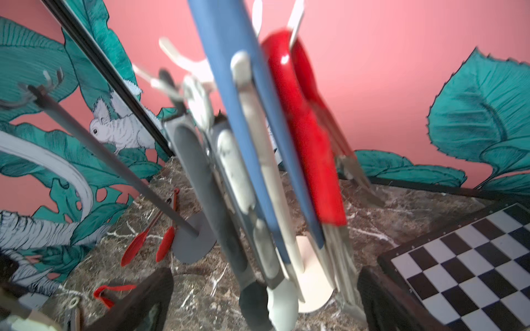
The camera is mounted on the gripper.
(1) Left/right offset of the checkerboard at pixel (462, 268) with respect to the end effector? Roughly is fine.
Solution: 33 centimeters to the right or so.
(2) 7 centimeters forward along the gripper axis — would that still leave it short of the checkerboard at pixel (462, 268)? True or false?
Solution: True
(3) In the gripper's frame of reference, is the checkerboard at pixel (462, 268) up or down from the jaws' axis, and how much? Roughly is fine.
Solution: It's 19 centimeters down.
